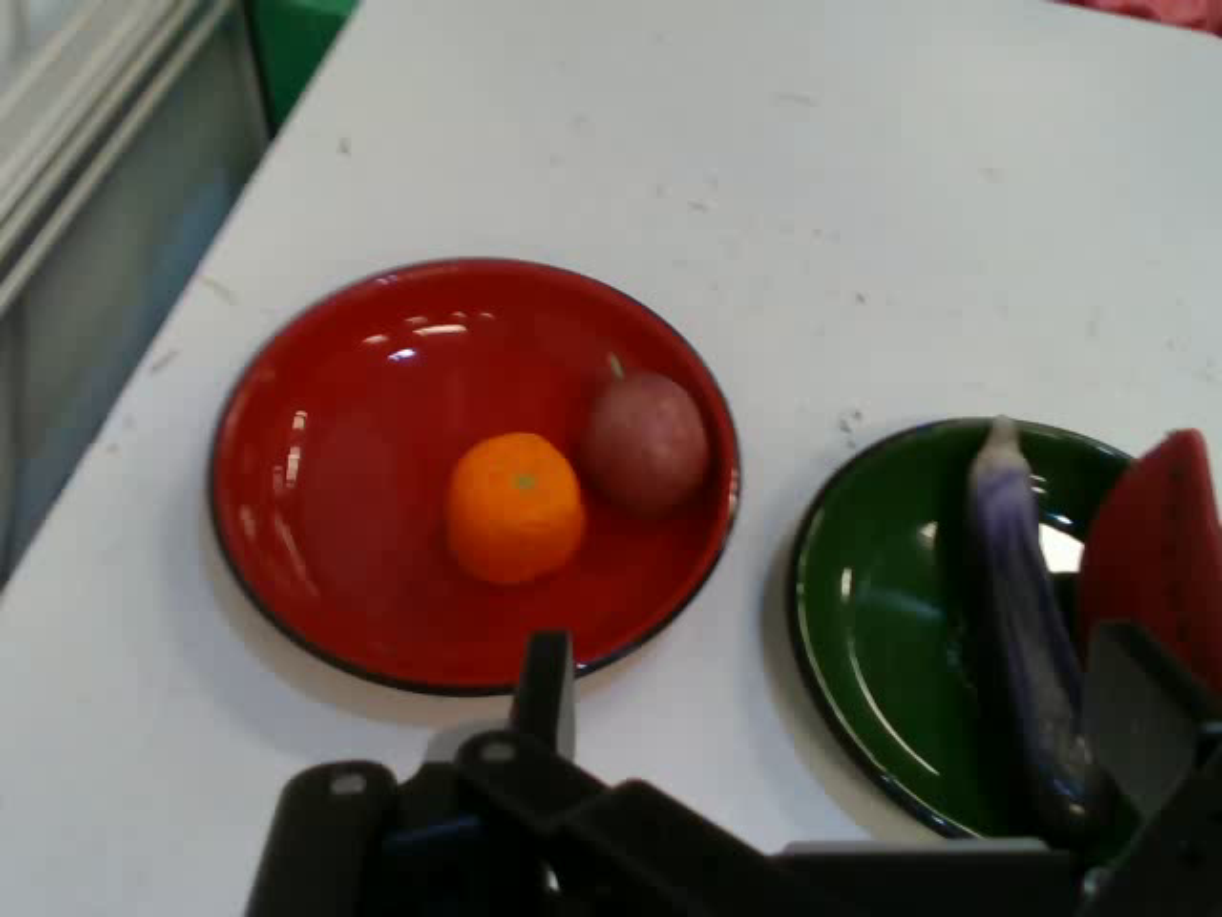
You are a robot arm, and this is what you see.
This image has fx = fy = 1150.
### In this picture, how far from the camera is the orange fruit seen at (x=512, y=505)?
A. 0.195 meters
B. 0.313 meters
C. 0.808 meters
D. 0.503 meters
D. 0.503 meters

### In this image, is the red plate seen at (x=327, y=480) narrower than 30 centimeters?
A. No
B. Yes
B. Yes

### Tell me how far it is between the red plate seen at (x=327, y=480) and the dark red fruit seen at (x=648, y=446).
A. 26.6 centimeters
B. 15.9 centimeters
B. 15.9 centimeters

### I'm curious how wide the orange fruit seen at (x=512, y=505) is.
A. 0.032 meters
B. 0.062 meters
B. 0.062 meters

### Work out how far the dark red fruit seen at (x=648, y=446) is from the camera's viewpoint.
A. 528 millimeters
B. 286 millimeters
A. 528 millimeters

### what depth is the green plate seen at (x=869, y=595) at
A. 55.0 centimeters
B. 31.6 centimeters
A. 55.0 centimeters

